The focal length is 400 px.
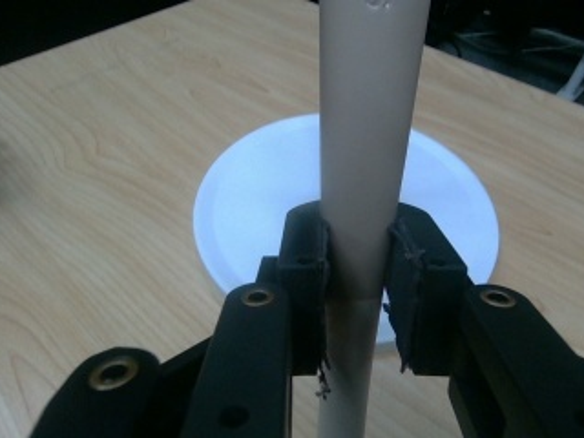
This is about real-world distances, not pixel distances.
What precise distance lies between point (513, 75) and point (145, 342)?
1694 mm

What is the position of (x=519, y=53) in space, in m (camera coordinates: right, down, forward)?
(0.941, -0.685, 1.579)

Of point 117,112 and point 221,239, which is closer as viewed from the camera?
point 221,239

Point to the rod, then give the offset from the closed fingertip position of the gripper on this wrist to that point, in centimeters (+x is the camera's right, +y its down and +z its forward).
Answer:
(367, 165), offset (-0.1, -1.7, -3.5)

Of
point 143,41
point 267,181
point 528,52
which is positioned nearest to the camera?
point 267,181

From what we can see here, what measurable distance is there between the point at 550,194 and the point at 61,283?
1.162ft

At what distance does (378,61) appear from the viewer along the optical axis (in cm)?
6.6

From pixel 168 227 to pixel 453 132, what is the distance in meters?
0.26

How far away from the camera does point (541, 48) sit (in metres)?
1.55

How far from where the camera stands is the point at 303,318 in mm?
78

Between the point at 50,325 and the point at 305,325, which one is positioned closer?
the point at 305,325

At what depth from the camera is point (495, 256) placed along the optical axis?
25.0 cm

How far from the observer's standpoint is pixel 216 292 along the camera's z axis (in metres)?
0.25

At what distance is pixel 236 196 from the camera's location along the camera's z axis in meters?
0.29

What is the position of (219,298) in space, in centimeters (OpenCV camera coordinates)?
(-4.4, 4.8, 24.5)

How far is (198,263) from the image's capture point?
0.26 metres

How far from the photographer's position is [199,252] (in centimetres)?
25.4

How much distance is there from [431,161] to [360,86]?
266 mm
